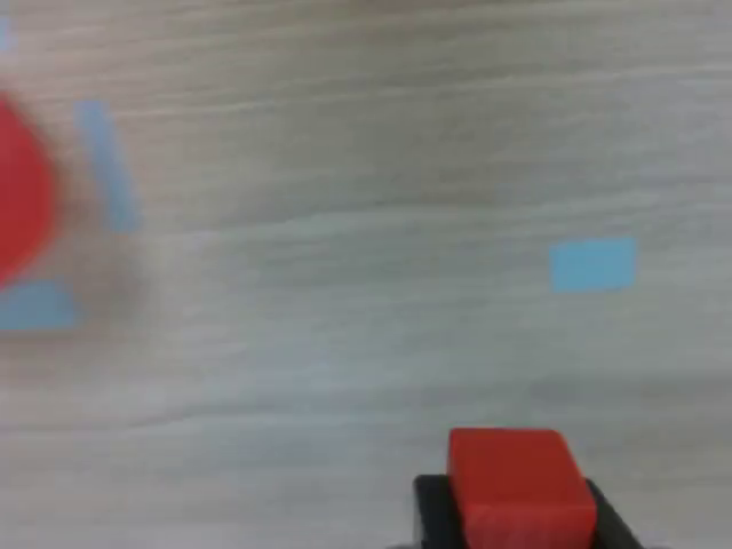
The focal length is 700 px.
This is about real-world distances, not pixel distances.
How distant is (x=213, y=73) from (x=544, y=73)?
0.331 ft

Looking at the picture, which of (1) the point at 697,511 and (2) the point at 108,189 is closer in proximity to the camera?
(2) the point at 108,189

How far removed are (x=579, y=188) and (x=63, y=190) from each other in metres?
0.170

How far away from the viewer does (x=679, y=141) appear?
0.220m

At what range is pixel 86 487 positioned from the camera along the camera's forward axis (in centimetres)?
29.6

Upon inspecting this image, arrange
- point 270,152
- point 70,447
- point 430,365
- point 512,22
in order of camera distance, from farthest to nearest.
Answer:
1. point 70,447
2. point 430,365
3. point 270,152
4. point 512,22

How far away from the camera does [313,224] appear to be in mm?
238

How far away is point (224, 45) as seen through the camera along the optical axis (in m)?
0.212

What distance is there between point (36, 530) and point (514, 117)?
0.866ft

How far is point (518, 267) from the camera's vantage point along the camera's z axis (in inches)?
9.55

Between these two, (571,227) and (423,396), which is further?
(423,396)

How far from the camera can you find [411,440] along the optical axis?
27.9 centimetres

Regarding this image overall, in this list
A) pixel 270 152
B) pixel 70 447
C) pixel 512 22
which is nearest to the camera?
pixel 512 22

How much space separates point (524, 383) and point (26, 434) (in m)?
0.199

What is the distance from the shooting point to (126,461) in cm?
28.9

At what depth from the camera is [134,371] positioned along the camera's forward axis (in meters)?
0.269

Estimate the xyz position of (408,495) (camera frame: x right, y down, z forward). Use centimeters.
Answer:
(1.8, 9.1, 29.2)

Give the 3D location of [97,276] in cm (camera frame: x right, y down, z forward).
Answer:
(-9.5, 0.0, 25.0)

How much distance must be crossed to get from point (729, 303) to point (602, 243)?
0.052 metres

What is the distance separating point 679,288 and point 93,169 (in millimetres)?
203

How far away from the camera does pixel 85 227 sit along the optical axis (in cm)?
24.2

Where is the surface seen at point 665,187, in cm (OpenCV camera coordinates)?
(9.7, -2.9, 22.7)
